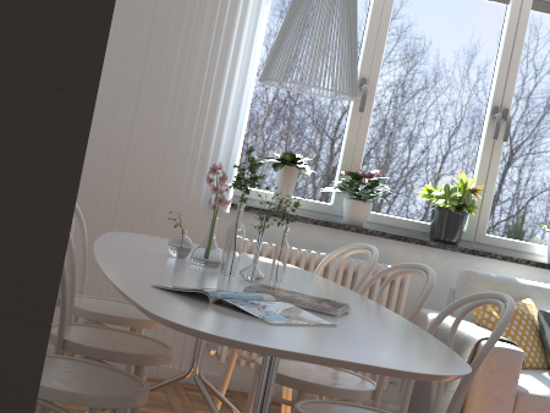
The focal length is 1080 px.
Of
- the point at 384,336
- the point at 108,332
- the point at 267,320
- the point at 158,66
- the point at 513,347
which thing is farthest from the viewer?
the point at 158,66

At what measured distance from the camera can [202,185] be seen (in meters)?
5.38

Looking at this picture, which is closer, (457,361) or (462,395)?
(457,361)

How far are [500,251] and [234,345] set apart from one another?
4.02 metres

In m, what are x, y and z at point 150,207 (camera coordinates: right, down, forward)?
(-0.61, 0.00, 5.32)

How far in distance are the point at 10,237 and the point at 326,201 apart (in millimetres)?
5189

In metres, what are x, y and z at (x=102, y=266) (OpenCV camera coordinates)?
(-0.48, 0.17, 2.98)

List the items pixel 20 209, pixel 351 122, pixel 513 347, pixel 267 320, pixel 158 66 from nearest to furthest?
1. pixel 20 209
2. pixel 267 320
3. pixel 513 347
4. pixel 158 66
5. pixel 351 122

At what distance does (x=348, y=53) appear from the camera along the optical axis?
3178mm

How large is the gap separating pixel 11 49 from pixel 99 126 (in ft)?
15.3

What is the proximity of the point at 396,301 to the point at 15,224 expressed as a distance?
495 centimetres

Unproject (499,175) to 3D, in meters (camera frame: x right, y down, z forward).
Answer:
(1.23, -0.17, 6.02)

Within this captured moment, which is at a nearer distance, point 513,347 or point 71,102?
point 71,102

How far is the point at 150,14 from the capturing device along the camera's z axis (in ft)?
17.2

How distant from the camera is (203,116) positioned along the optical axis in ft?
17.6

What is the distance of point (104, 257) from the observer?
10.6ft

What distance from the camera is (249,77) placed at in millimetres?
5370

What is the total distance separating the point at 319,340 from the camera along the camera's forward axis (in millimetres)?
2443

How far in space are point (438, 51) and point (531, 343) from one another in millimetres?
1697

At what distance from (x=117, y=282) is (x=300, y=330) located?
0.50 meters

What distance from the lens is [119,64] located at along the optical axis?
5236 millimetres

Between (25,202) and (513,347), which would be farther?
(513,347)

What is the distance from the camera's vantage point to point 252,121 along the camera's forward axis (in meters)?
5.73
